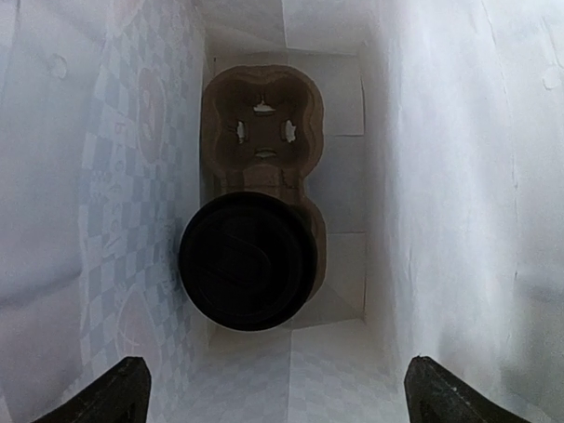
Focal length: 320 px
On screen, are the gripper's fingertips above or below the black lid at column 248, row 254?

In the photo, the gripper's fingertips are below the black lid at column 248, row 254.

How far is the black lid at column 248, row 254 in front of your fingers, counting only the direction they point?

Roughly 0.10m ahead of the tips.

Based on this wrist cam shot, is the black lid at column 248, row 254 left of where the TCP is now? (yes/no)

Yes

